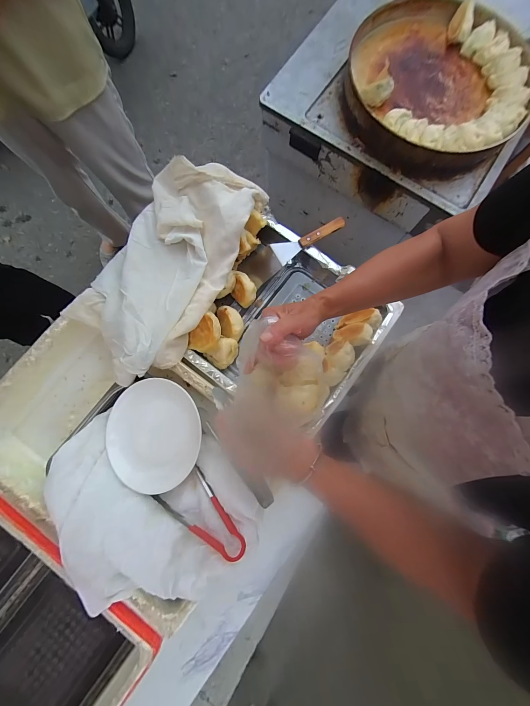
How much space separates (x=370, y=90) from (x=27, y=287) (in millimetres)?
1285

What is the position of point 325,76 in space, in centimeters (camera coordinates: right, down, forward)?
(18.4, -83.4, 83.0)

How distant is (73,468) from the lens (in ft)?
1.79

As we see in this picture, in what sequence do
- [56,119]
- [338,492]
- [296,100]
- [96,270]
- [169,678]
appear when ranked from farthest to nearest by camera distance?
[96,270] → [296,100] → [56,119] → [169,678] → [338,492]

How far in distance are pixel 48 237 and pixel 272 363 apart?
1.68 meters

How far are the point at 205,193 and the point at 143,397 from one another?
472 mm

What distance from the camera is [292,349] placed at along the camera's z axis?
0.37m

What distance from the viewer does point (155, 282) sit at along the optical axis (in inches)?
23.68

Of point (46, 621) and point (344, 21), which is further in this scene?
point (344, 21)

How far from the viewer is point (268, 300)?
0.73m

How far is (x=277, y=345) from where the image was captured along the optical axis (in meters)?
0.36

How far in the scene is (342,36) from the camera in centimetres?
84.5

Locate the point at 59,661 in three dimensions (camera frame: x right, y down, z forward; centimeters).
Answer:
(-41.8, 62.8, 55.9)

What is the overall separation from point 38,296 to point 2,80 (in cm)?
67.6

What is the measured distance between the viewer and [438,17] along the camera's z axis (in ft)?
2.68

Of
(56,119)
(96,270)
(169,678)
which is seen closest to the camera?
(169,678)

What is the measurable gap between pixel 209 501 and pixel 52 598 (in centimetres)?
41.2

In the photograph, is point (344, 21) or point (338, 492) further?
point (344, 21)

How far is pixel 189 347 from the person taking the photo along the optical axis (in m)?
0.63

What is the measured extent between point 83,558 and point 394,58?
1435mm

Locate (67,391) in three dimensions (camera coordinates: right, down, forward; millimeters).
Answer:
(-474, 91, 661)

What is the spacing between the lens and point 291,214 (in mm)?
1231
